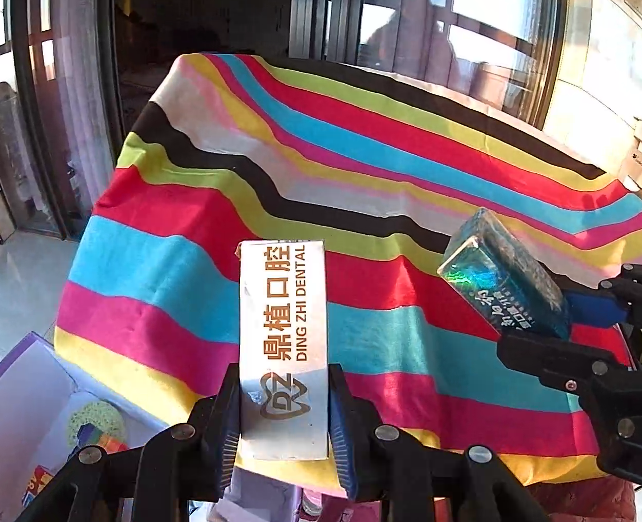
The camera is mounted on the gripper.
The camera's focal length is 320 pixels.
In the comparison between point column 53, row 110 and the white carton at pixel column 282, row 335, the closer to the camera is the white carton at pixel column 282, row 335.
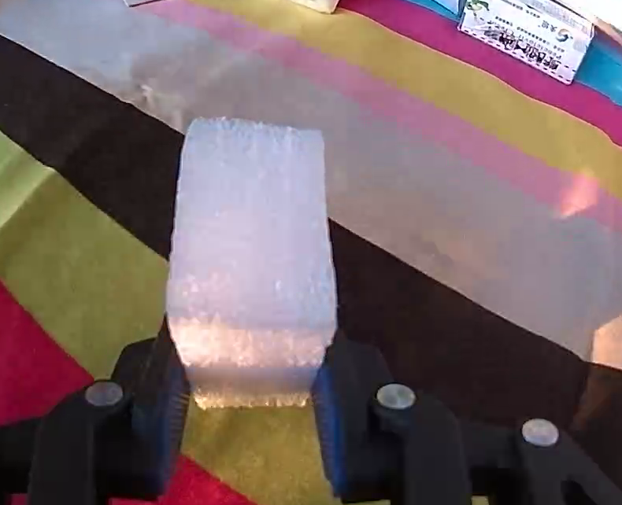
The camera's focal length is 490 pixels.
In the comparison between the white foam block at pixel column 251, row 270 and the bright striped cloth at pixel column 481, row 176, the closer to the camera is the white foam block.
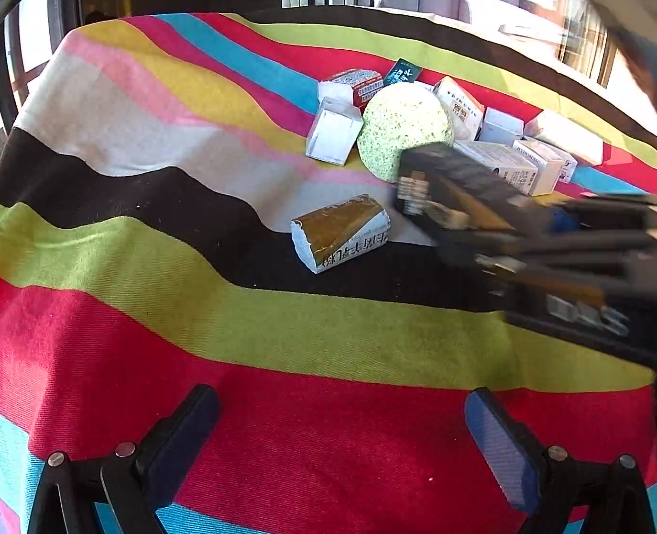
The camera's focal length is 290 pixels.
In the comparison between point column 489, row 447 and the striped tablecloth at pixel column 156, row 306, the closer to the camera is point column 489, row 447.
